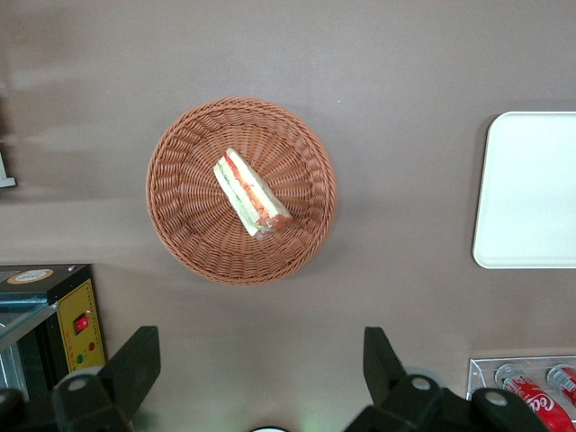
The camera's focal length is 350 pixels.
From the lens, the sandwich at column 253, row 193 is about 0.49 metres away.
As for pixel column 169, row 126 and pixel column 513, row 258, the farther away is pixel column 513, row 258.
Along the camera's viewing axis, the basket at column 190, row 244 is 0.58 metres out.
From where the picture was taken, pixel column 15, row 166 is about 0.58 metres away.
